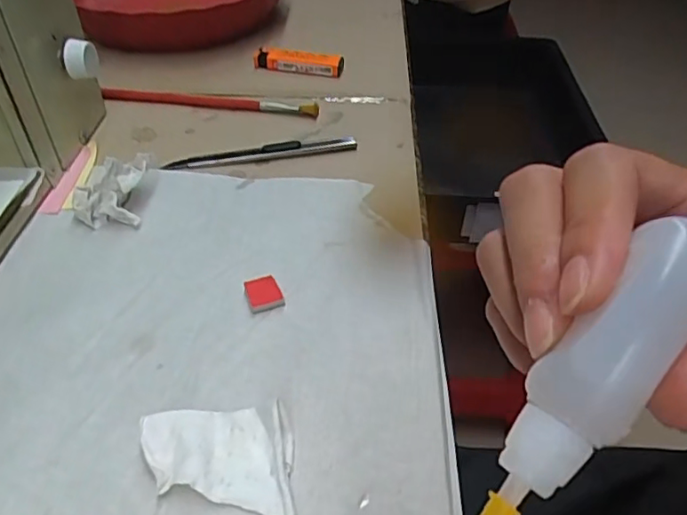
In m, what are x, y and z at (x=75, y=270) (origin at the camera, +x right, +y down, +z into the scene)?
(-0.157, 0.008, 0.341)

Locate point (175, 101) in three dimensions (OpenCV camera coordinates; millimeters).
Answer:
(-142, -132, 491)

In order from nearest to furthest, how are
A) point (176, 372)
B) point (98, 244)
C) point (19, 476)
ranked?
point (19, 476) < point (176, 372) < point (98, 244)

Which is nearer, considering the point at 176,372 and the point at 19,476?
the point at 19,476

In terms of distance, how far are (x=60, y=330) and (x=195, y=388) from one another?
0.282 ft

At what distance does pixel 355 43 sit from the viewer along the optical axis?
0.841m

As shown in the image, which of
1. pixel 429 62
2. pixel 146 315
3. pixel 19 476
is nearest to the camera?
pixel 19 476

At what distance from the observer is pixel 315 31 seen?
0.871 metres

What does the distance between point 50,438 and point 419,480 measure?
0.168 meters

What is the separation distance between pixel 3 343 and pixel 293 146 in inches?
8.98

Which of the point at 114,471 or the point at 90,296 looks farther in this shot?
the point at 90,296

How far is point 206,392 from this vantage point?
0.281 meters

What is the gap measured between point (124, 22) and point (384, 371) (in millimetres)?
420

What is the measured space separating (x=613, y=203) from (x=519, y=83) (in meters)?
0.961

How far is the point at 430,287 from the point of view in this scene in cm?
33.2

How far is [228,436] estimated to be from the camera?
10.30 inches

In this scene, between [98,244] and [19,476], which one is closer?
[19,476]

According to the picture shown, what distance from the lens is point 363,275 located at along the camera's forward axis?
1.124ft

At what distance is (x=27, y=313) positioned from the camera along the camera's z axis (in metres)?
0.316

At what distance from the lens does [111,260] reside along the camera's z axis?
13.77 inches

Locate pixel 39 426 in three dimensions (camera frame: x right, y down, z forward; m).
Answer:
(-0.141, 0.079, 0.271)

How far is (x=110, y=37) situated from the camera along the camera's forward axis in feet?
1.790
